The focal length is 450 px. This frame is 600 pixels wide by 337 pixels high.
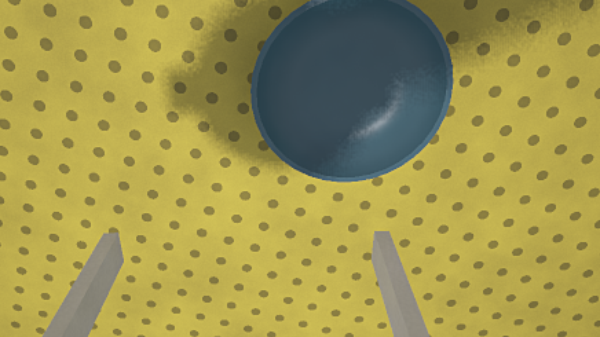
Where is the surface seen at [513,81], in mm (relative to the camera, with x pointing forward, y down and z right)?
(250, -47, 115)

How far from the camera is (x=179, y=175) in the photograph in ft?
0.88

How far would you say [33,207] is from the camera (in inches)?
10.82

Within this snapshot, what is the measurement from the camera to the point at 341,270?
0.31 meters

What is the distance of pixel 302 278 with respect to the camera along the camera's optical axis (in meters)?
0.31

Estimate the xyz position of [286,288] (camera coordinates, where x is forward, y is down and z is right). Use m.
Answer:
(0.314, 0.083, -0.010)

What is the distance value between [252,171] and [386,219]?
9.1 cm

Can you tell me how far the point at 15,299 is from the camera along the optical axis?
31.0 centimetres

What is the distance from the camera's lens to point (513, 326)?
33.9 cm

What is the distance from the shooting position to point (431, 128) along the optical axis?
0.786 ft

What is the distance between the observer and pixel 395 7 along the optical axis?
0.21 meters

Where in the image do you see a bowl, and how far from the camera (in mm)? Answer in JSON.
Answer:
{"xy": [351, 85], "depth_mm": 243}
